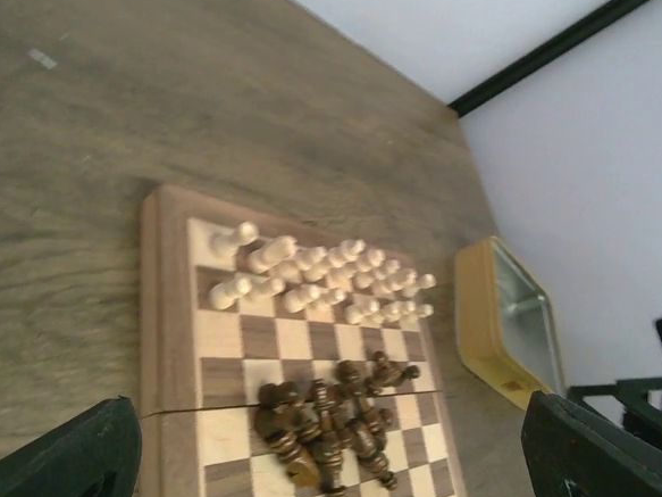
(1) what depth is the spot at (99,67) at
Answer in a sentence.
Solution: Seen from the camera, the spot at (99,67) lies at a depth of 31.9 cm.
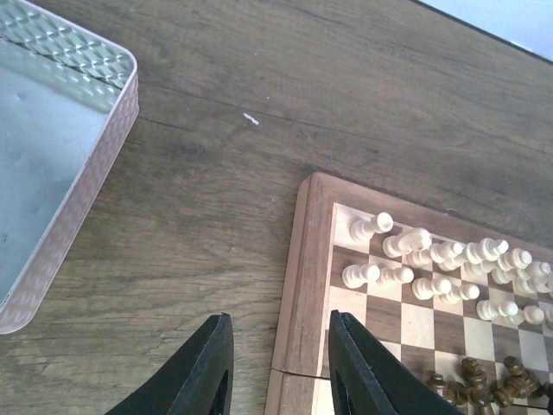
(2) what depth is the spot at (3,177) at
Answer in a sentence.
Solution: Seen from the camera, the spot at (3,177) lies at a depth of 20.5 cm.
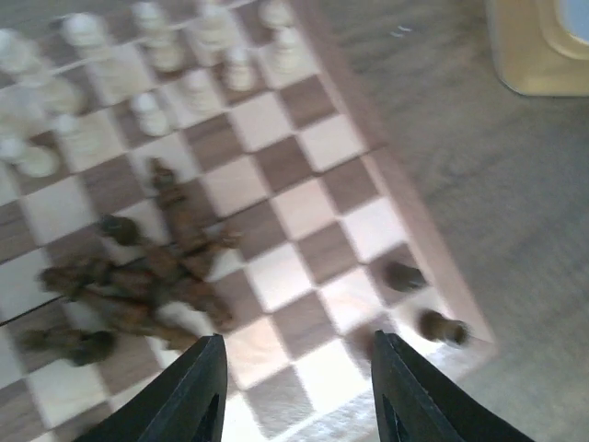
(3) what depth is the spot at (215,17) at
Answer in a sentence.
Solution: Seen from the camera, the spot at (215,17) lies at a depth of 18.5 cm.
